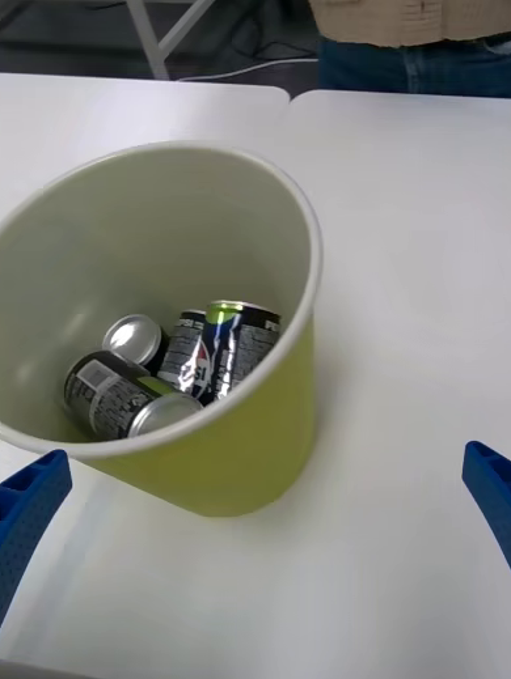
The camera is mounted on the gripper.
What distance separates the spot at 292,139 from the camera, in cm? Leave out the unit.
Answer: 66
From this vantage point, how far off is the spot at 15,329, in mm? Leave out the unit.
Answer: 332
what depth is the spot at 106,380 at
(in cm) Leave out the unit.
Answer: 35
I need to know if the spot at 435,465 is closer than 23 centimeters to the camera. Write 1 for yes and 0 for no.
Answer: 0
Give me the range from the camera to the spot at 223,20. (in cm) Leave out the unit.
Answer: 251
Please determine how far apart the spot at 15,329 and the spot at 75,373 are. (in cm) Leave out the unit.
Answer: 5
